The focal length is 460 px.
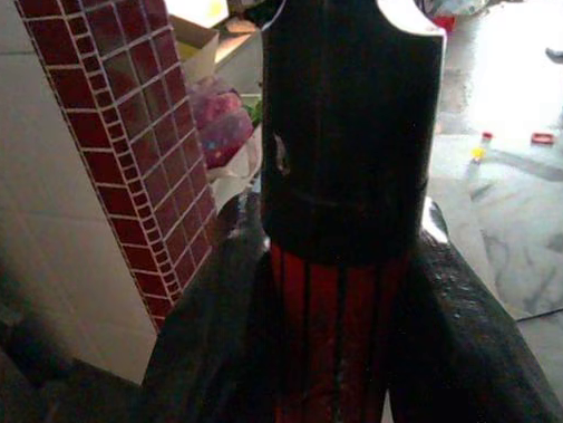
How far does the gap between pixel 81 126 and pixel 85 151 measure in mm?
35

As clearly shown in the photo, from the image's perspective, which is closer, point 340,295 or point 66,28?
point 340,295

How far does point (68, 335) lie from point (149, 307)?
0.989ft

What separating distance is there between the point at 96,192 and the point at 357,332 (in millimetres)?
569

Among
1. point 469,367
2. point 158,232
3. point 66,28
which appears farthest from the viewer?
point 158,232

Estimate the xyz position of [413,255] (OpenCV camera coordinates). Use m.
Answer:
(0.020, 0.006, 0.068)

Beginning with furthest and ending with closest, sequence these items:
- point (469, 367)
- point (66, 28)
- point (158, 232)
point (158, 232)
point (66, 28)
point (469, 367)

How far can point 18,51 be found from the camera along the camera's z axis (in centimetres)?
48.3

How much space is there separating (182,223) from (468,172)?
106.8 cm

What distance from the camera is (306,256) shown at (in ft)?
0.206

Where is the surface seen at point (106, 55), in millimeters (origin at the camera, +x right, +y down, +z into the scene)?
(-186, -167, 479)

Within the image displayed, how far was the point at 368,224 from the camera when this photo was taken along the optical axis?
59 mm

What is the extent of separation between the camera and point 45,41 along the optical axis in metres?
0.458

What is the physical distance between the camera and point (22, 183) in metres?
0.633

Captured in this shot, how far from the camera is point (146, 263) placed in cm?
63.5

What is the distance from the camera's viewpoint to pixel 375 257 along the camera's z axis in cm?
6.2

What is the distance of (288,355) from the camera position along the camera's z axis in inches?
2.89

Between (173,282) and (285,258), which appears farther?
(173,282)

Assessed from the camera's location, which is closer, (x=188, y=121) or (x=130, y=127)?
(x=130, y=127)

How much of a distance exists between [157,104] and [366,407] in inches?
21.73

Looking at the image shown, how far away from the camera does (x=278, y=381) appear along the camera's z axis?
73 millimetres

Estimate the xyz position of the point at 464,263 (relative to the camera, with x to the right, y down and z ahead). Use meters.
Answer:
(0.027, 0.008, 0.067)

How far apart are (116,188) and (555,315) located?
0.923 m
